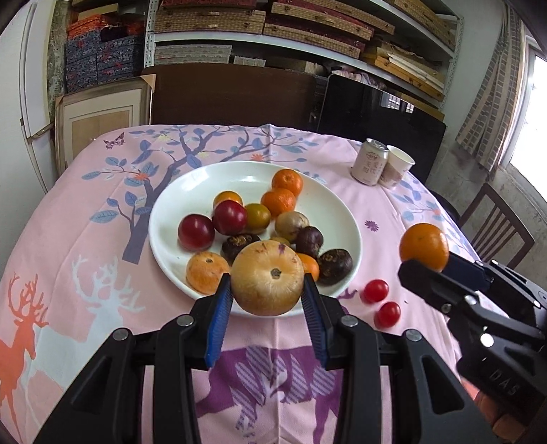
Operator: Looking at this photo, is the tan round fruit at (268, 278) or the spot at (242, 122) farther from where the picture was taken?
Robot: spot at (242, 122)
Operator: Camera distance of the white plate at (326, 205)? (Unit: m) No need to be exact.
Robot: 0.32
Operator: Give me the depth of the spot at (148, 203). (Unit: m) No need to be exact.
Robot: 0.28
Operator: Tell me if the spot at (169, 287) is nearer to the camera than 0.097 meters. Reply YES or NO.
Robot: NO
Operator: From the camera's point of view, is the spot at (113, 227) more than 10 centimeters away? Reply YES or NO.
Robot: YES
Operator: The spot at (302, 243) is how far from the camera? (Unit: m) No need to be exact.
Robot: 0.23
